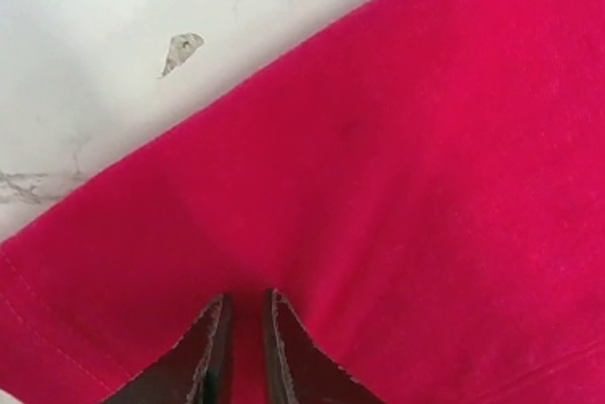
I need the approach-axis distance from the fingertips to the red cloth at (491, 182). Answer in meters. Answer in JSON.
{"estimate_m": 0.019}

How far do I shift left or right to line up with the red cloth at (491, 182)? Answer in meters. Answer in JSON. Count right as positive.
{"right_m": 0.056}

